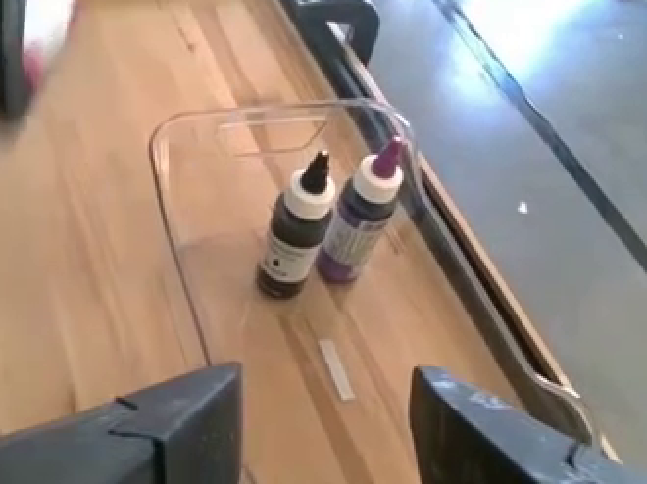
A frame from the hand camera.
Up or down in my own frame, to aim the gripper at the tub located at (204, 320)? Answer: The gripper should go down.
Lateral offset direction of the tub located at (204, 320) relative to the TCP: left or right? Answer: Left, as far as I can tell.
